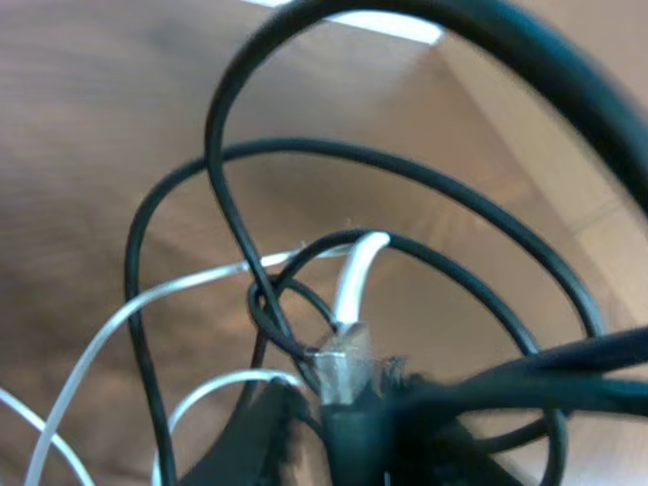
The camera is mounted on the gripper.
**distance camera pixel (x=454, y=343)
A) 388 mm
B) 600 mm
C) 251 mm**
A

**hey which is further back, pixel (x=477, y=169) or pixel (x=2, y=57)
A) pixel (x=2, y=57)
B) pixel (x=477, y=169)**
B

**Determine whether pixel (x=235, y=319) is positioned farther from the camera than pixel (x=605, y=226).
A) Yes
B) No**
B

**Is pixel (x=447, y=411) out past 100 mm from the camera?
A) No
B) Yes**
A

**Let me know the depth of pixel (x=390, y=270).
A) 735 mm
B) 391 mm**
B

